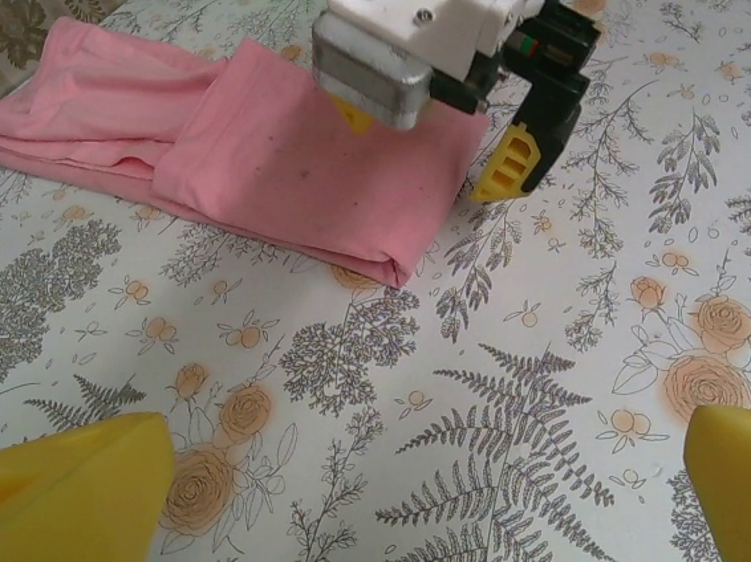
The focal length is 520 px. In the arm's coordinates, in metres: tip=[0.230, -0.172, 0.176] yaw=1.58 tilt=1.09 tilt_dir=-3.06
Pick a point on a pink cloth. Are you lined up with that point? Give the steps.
Pink cloth: at (234, 143)
Spot straight below the gripper: (478, 541)
Gap right in the picture ≈ -0.146 m
Gap up in the picture ≈ 0.238 m
Picture right, in the arm's axes = (cos(yaw), sin(yaw)) = (cos(1.58), sin(1.58)) = (-0.009, 1.000)
Picture up, in the arm's axes = (-sin(yaw), cos(yaw)) = (-1.000, -0.009)
Move = gap right × picture right + gap up × picture up = -0.146 × (-0.009, 1.000) + 0.238 × (-1.000, -0.009) = (-0.237, -0.148) m
New position = tip + move = (0.230, -0.172) + (-0.237, -0.148) = (-0.007, -0.320) m
Distance to move = √((-0.237)² + (-0.148)²) = 0.279 m
Lined up (within 0.02 m)? 0.279 ≥ 0.02, so no
